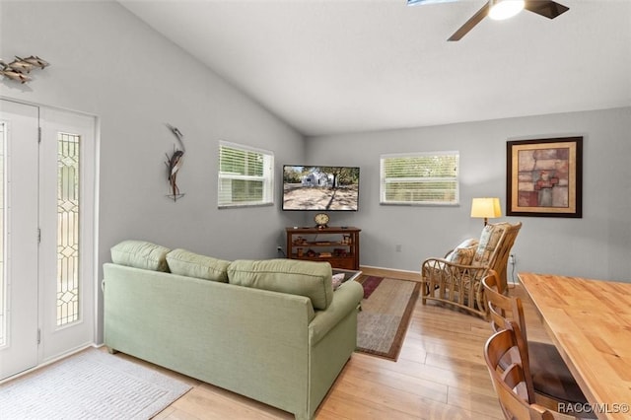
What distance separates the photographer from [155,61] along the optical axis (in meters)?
2.97

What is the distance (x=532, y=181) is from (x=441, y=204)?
1.28 metres

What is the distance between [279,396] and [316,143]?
4788mm

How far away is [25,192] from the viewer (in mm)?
2100

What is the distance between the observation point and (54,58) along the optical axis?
7.23 ft

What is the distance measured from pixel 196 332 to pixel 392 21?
9.86ft

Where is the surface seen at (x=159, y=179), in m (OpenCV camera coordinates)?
(-1.65, -0.32, 3.02)

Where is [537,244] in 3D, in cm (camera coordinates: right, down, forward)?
(331, 51, 424)

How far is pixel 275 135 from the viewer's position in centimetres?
495

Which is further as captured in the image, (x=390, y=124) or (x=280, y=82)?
(x=390, y=124)

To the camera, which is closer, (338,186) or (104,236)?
(104,236)

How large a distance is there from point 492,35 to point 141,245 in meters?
3.62

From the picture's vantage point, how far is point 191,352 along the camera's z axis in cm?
194

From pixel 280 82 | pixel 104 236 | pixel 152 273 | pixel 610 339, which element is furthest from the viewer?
pixel 280 82

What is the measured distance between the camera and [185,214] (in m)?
3.34

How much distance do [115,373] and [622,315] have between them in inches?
120

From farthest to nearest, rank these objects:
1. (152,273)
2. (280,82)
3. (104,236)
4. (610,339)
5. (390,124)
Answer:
(390,124) → (280,82) → (104,236) → (152,273) → (610,339)

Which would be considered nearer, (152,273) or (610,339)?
(610,339)

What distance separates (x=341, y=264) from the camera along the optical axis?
195 inches

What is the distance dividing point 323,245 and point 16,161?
3.80 meters

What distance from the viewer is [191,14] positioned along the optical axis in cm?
274

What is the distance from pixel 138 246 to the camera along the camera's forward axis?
7.68 feet

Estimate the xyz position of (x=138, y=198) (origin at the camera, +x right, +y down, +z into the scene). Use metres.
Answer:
(-1.75, -0.11, 2.82)
